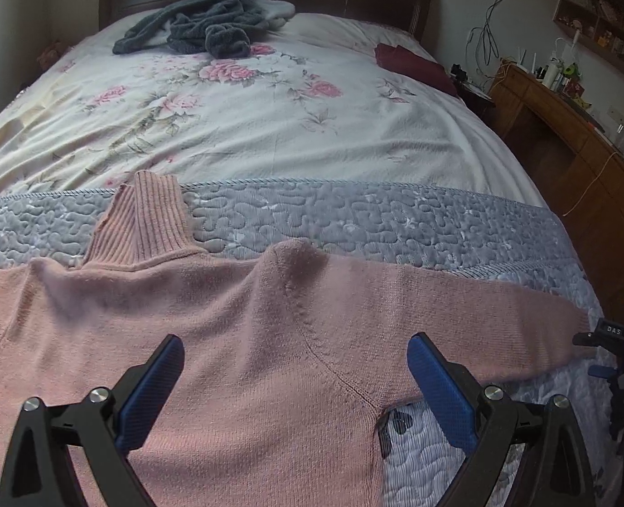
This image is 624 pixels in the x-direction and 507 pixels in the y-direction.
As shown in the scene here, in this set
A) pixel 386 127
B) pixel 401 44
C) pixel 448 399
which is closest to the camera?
pixel 448 399

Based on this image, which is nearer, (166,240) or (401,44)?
(166,240)

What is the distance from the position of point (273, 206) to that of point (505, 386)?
1.170ft

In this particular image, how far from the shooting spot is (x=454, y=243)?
34.5 cm

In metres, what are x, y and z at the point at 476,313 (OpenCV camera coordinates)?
(0.190, 0.068, 0.274)

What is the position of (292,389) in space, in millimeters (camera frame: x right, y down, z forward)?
(-15, 114, 212)

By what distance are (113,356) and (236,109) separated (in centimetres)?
47.8

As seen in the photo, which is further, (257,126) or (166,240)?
(257,126)

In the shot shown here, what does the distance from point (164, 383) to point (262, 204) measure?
282 mm

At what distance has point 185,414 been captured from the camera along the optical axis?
0.190m

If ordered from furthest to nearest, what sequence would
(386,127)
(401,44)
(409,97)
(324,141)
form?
(401,44), (409,97), (386,127), (324,141)

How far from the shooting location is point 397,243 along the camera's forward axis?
32.8cm

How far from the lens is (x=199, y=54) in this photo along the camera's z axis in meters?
0.631

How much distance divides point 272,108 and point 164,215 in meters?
0.329

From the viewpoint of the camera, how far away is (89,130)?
1.242 ft

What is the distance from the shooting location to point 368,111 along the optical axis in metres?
0.544

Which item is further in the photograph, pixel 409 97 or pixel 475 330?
pixel 409 97

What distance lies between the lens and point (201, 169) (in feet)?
1.228

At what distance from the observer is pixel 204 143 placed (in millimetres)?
408

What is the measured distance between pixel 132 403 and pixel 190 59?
85.6 cm

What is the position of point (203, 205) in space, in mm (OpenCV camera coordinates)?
(-141, -64, 339)

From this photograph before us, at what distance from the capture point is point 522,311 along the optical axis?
27.9 cm

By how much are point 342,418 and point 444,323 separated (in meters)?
0.144
